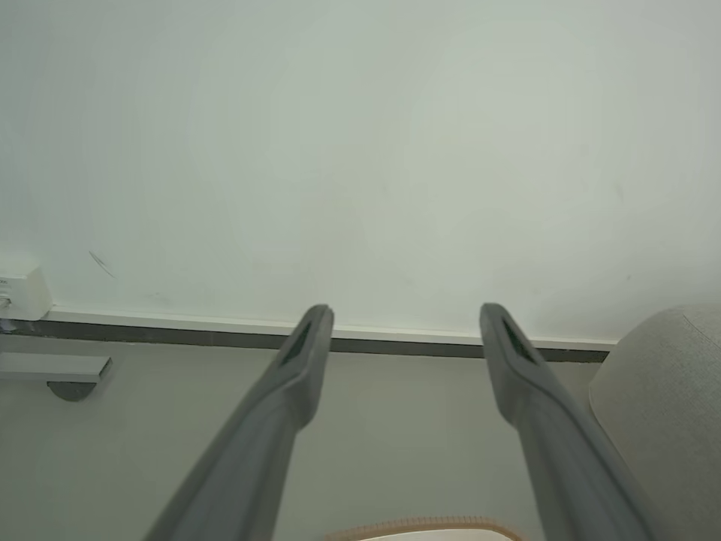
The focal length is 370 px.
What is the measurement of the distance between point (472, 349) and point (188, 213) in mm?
594

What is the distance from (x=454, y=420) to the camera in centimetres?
64.3

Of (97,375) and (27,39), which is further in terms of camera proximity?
(97,375)

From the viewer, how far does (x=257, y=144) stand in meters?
0.53

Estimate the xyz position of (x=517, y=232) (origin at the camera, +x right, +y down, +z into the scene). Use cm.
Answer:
(27.9, -6.8, 63.9)

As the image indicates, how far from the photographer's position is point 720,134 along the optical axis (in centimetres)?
55.7

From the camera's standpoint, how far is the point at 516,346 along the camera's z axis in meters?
0.08

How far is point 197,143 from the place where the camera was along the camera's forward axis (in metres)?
0.53

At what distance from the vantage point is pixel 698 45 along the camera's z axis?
481 mm

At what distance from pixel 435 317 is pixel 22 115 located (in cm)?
70.6

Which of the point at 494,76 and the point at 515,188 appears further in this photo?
the point at 515,188

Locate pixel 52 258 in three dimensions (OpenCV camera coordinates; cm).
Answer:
(-48.7, -2.0, 60.8)

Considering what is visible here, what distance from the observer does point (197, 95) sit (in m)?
0.50

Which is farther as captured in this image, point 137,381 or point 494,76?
point 137,381

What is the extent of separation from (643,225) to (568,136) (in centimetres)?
26.3

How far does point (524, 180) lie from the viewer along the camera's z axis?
58.7cm

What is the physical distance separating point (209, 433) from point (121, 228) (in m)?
0.34
